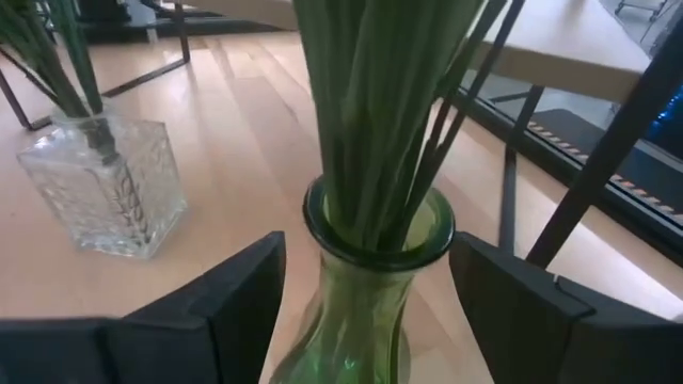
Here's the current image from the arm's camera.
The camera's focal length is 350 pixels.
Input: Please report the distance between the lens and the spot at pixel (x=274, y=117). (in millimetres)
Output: about 353 mm
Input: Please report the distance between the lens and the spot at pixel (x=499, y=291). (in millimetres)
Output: about 81 mm
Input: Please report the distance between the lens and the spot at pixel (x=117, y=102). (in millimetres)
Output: about 345 mm
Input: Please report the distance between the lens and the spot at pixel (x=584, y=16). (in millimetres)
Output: about 178 mm
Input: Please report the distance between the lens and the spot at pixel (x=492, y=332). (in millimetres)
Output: about 85 mm
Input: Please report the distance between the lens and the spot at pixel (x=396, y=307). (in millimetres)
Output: about 99 mm
